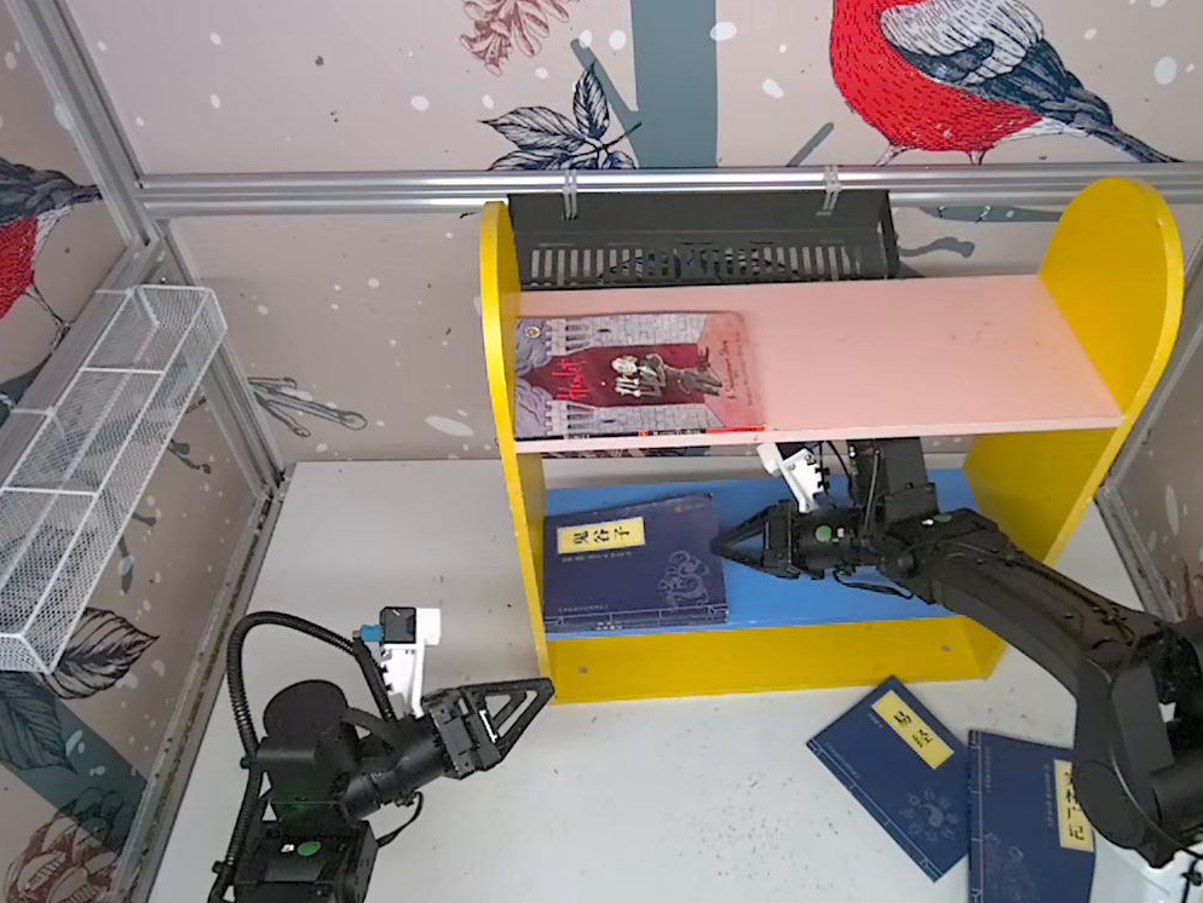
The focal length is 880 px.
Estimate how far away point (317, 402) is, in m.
1.192
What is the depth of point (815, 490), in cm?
85.7
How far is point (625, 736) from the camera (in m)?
0.972
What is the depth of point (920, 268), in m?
1.046
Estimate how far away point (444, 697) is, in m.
0.719
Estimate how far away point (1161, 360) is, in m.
0.662
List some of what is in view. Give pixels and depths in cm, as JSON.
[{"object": "red illustrated book", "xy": [657, 371], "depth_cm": 72.4}, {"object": "aluminium top crossbar", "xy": [1137, 184], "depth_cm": 67.8}, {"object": "black perforated tray", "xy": [790, 237], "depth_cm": 95.7}, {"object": "yellow shelf with coloured boards", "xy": [1024, 394], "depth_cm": 72.1}]
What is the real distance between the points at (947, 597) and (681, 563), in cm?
28.7
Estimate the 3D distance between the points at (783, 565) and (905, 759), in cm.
28.6
